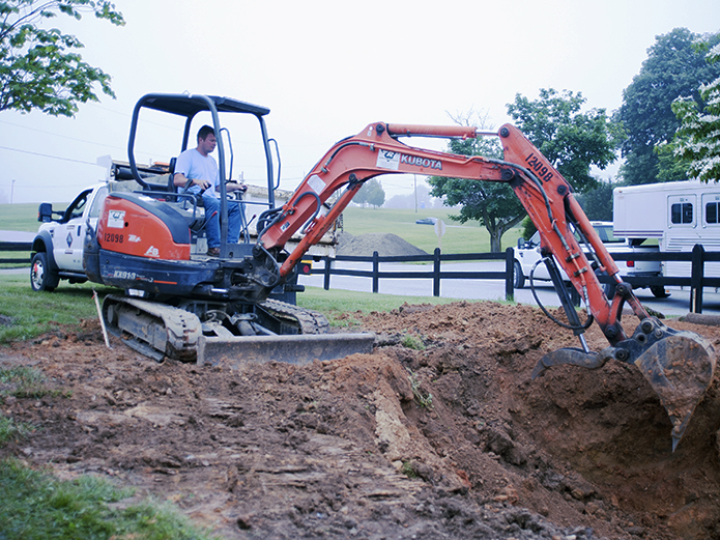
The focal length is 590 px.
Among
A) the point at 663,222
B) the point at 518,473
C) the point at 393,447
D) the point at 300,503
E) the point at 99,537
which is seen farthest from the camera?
the point at 663,222

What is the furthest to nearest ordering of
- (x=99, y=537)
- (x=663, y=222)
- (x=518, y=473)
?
(x=663, y=222)
(x=518, y=473)
(x=99, y=537)

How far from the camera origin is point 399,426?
4.20 metres

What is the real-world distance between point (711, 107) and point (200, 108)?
19.2 feet

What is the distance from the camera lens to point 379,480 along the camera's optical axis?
3266 millimetres

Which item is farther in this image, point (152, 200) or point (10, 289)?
point (10, 289)

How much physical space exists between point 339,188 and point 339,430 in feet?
9.72

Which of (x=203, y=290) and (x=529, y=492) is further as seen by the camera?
(x=203, y=290)

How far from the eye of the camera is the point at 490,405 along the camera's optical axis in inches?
218

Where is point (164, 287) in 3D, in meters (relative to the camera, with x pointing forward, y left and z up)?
(6.23, 2.04, -0.18)

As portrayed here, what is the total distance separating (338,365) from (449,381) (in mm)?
1177

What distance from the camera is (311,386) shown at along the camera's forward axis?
188 inches

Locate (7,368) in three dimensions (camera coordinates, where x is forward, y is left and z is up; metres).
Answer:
(4.91, 2.87, -0.80)

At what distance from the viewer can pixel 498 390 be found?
5.75m

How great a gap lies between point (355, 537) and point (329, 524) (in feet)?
0.47

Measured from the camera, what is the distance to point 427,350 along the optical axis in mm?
6531

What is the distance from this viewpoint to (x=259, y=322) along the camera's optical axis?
7344 mm

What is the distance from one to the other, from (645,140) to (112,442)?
4326 cm

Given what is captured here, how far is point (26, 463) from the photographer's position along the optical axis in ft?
10.0

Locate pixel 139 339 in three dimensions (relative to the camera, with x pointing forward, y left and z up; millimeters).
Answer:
(6733, 2479, -781)

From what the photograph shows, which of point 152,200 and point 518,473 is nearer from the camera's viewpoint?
point 518,473

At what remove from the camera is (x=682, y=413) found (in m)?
4.18

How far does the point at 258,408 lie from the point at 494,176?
2809 mm
